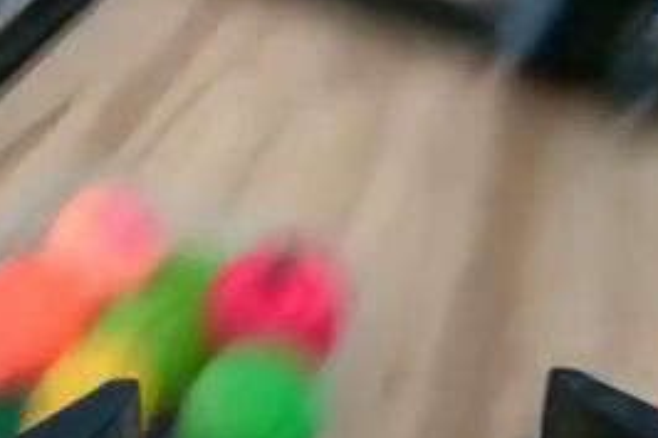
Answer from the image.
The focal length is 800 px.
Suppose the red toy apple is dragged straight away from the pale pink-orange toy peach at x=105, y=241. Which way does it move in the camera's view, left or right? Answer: Right.
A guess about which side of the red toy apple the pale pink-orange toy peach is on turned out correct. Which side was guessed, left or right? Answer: Left.
